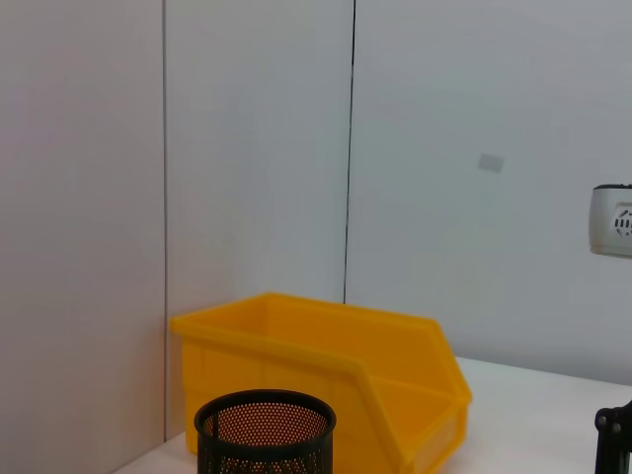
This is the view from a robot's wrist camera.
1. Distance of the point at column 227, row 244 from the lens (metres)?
0.607 metres
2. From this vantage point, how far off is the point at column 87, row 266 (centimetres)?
45.0 centimetres
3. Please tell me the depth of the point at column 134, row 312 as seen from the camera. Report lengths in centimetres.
49.8 centimetres
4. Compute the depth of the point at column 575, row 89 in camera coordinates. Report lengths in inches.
29.4 inches
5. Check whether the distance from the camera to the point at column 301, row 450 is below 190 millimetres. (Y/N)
N
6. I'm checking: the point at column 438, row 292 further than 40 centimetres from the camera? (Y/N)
Y
